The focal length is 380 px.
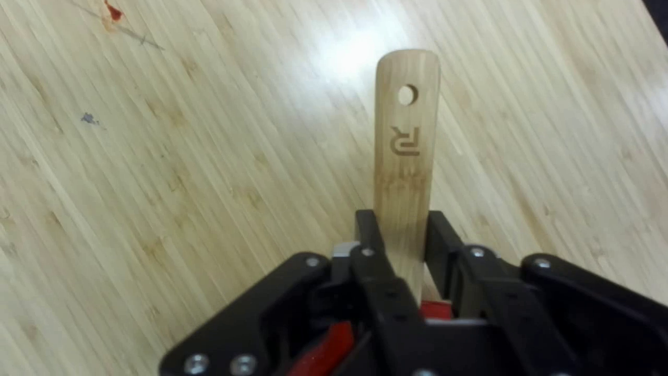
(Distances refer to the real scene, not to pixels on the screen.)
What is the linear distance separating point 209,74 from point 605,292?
23.4 centimetres

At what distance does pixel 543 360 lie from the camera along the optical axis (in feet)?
0.239

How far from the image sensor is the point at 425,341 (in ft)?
0.256

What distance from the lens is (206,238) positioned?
248 mm

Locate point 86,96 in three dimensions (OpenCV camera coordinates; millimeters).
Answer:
(-158, -60, 246)

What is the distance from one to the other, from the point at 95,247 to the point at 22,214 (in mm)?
51

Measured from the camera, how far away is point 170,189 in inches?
9.75

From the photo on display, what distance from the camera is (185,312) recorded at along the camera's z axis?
0.249m

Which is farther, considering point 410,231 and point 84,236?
point 84,236

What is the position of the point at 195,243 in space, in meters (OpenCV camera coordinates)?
(-0.089, 0.035, 0.248)

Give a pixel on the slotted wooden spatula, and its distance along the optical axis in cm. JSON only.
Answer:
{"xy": [404, 180], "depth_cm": 15.5}

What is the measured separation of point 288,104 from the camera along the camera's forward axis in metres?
0.248

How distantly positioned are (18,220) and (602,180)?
379 millimetres

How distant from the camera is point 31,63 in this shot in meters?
0.244

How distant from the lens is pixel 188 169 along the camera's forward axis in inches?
9.76

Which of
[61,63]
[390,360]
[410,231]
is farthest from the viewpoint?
[61,63]

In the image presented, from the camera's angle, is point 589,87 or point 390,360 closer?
point 390,360

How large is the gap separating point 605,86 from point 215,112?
0.254m
